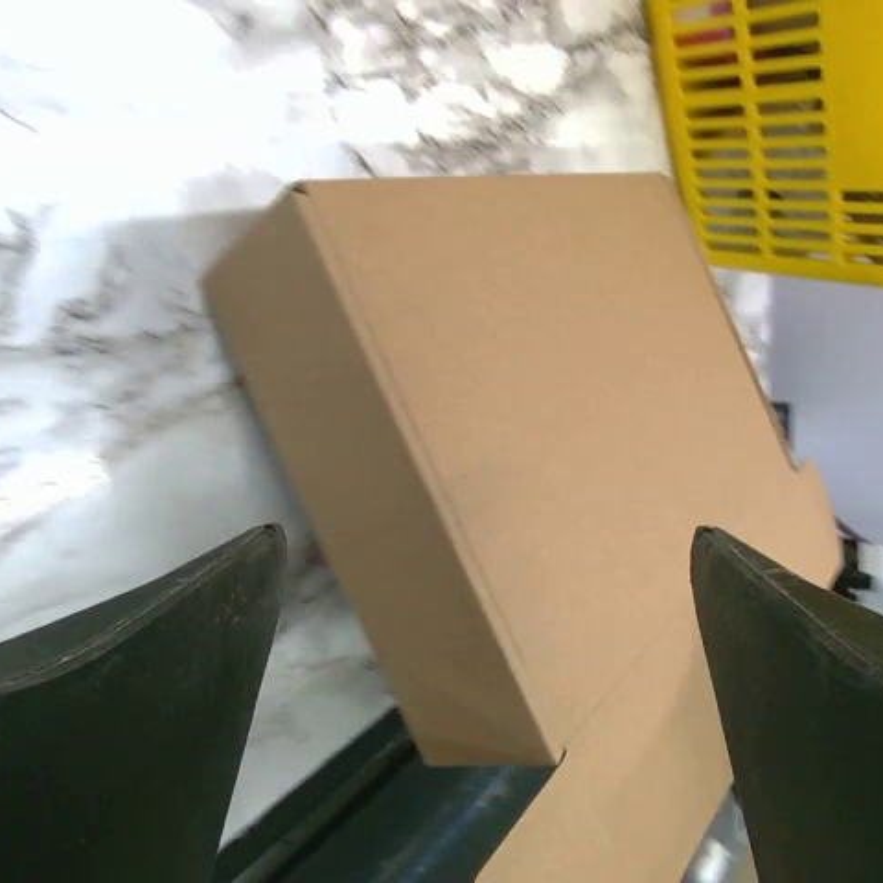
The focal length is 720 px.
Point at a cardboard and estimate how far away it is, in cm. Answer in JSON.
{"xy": [501, 381], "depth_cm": 23.7}
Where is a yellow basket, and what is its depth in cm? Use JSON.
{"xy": [882, 142], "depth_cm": 43.0}
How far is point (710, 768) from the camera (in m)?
0.275
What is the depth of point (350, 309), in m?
0.199
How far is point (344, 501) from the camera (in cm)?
22.7
